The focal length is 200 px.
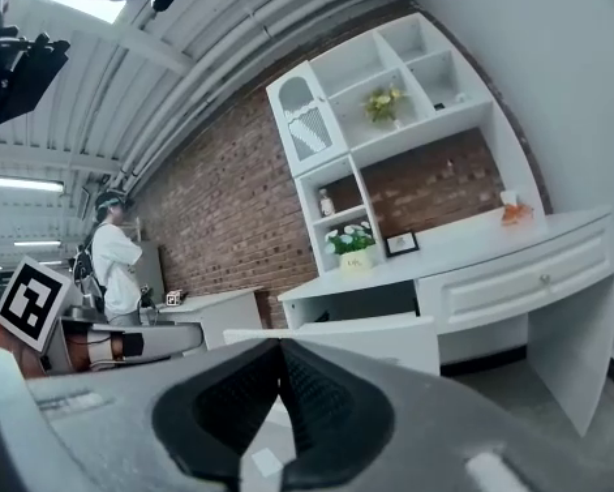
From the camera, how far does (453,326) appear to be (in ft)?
1.315

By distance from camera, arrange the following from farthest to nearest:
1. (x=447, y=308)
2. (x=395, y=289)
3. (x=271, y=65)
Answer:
1. (x=271, y=65)
2. (x=395, y=289)
3. (x=447, y=308)

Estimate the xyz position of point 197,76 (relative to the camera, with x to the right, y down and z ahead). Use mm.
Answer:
(-859, -1406, 1145)

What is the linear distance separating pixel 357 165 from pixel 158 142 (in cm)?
213.0

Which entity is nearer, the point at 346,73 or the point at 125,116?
the point at 346,73

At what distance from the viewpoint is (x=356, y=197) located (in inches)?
43.72

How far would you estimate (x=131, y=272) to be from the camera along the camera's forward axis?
94.0cm

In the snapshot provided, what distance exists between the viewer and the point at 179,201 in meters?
1.844

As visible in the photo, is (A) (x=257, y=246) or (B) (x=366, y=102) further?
(A) (x=257, y=246)

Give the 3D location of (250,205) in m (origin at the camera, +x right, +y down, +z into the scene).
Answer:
(-0.427, -0.311, 1.444)

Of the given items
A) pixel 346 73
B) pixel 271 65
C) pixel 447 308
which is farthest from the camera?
pixel 271 65

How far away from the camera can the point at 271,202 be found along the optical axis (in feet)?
4.496

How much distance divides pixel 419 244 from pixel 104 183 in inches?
160.32

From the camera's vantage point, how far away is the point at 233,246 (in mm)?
1530

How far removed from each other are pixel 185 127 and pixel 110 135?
3.687ft

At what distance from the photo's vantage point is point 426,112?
27.69 inches

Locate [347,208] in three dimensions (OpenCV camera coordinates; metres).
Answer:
(0.238, -0.219, 1.139)

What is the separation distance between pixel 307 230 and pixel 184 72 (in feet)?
5.913

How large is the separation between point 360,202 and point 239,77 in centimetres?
152.1

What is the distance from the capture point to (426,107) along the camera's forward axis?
0.687 m

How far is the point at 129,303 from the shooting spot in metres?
0.849

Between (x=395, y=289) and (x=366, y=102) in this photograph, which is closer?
(x=395, y=289)

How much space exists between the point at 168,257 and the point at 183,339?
7.738ft
